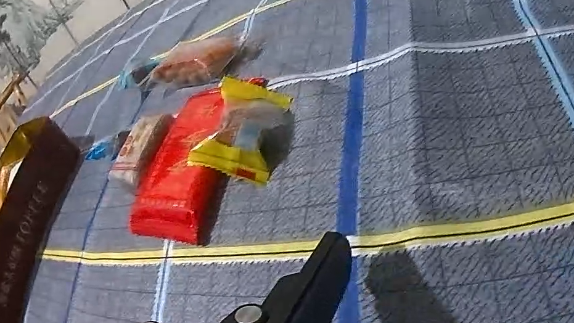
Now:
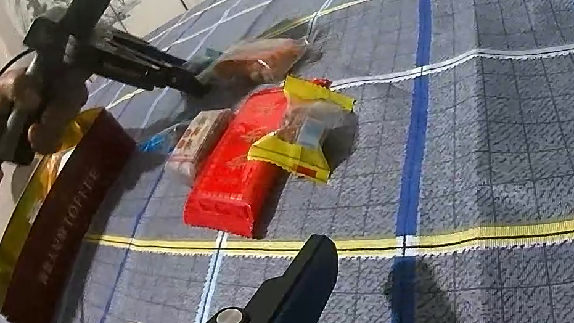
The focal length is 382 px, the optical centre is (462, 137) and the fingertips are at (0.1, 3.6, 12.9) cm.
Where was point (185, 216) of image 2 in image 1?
[132, 225]
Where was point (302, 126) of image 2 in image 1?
[240, 128]
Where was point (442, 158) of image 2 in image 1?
[380, 156]
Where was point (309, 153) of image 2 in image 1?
[247, 155]
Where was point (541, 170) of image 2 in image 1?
[478, 167]
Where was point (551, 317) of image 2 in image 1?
[497, 313]
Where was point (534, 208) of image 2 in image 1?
[473, 205]
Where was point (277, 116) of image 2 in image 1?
[215, 119]
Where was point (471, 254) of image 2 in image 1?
[413, 254]
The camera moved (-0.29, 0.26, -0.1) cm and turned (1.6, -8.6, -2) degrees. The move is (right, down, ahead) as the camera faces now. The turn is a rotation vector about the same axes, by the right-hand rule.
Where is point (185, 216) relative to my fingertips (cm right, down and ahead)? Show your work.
Same point in image 1: (132, 225)
Lens distortion: too large to triangulate
Depth by eye ≈ 17.0 cm
Right of the camera ≈ -15.6 cm
Down from the camera ≈ 4.4 cm
From the fingertips = (right, down, depth) - fingertips = (-15.6, 4.4, 17.0) - (0.1, 3.6, 12.9) = (-15.7, 0.8, 4.1) cm
Between the fingers? no
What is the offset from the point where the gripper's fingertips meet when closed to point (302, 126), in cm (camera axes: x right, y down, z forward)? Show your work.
Same point in image 1: (240, 128)
Lens distortion: too large to triangulate
Depth by eye ≈ 17.2 cm
Right of the camera ≈ -7.7 cm
Down from the camera ≈ -0.5 cm
From the fingertips = (right, down, depth) - fingertips = (-7.7, -0.5, 17.2) - (0.1, 3.6, 12.9) = (-7.8, -4.1, 4.3) cm
Between the fingers? no
